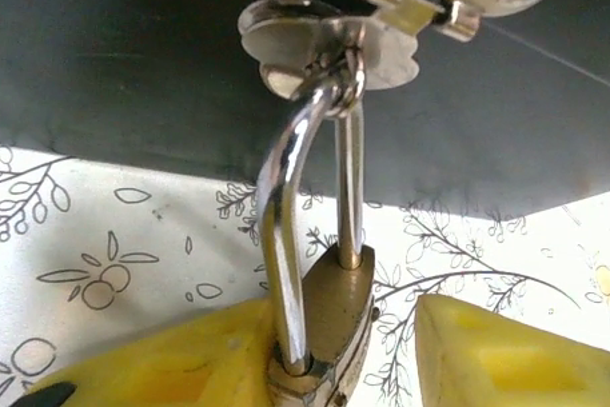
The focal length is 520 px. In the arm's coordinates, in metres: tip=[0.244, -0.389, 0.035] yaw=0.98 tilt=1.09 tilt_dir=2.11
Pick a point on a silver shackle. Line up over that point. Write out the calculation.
Silver shackle: at (330, 95)
Where the gripper would land: (346, 323)
Error right in the image ≈ -0.030 m
Error up in the image ≈ 0.020 m
Image right, in the arm's axes = (cos(yaw), sin(yaw)) = (cos(0.98), sin(0.98)) = (0.557, 0.830)
Image up, in the arm's axes = (-sin(yaw), cos(yaw)) = (-0.830, 0.557)
Move = error right × image right + error up × image up = -0.030 × (0.557, 0.830) + 0.020 × (-0.830, 0.557) = (-0.033, -0.014) m
Goal = tip + move = (0.244, -0.389) + (-0.033, -0.014) = (0.211, -0.403) m
Length of the move = √((-0.033)² + (-0.014)²) = 0.036 m
Lined up before the move (within 0.02 m)? 0.036 ≥ 0.02, so no
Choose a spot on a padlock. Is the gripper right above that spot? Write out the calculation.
Padlock: at (322, 311)
Where the gripper would land: (346, 323)
Error right in the image ≈ -0.009 m
Error up in the image ≈ 0.000 m
Image right, in the arm's axes = (cos(yaw), sin(yaw)) = (cos(0.98), sin(0.98)) = (0.557, 0.830)
Image up, in the arm's axes = (-sin(yaw), cos(yaw)) = (-0.830, 0.557)
Move = error right × image right + error up × image up = -0.009 × (0.557, 0.830) + 0.000 × (-0.830, 0.557) = (-0.005, -0.007) m
Goal = tip + move = (0.244, -0.389) + (-0.005, -0.007) = (0.239, -0.396) m
Length of the move = √((-0.005)² + (-0.007)²) = 0.009 m
Lined up (within 0.02 m)? 0.009 < 0.02, so yes
